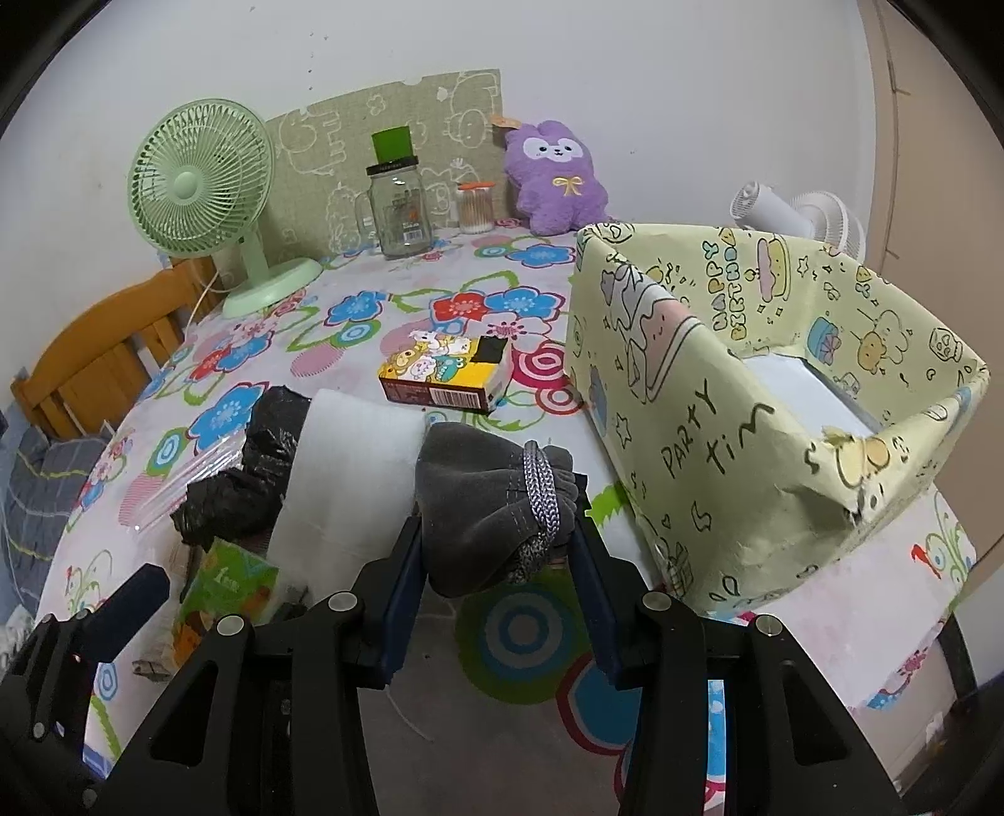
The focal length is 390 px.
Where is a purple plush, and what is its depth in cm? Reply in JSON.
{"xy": [549, 162], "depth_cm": 45.1}
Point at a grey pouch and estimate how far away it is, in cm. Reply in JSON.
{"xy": [482, 531], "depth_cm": 10.9}
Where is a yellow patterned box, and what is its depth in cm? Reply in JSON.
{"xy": [444, 370], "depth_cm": 22.1}
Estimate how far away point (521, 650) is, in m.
0.126
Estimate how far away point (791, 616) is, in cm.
11.1
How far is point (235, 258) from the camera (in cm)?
53.3
